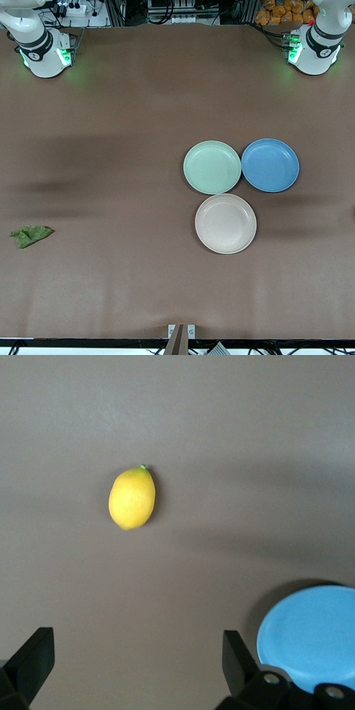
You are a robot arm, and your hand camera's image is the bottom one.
Question: Does the yellow lemon located at (131, 498) lie left or right of the jaws?
Answer: left

Question: In the gripper's camera frame: up or down to point at the yellow lemon located at (131, 498)?
Answer: up

Question: fingertips to the blue plate located at (326, 636) under 90 cm? True or false?
Answer: true

Question: What is the remaining forward travel for the fingers to reach the yellow lemon located at (131, 498) (cm)?
Answer: 22.2

